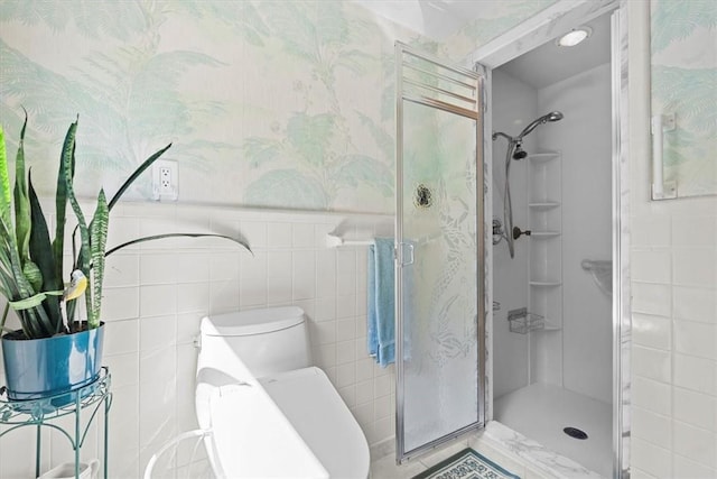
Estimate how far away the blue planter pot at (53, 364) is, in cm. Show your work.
Endpoints: (3, 363), (101, 363)
Physical span ≈ 22.9 cm
Apparent span = 101 - 3 = 98 px
Focal length ≈ 330 px
Depth = focal length * physical span / apparent span = 330 * 22.9 / 98 = 77.1 cm
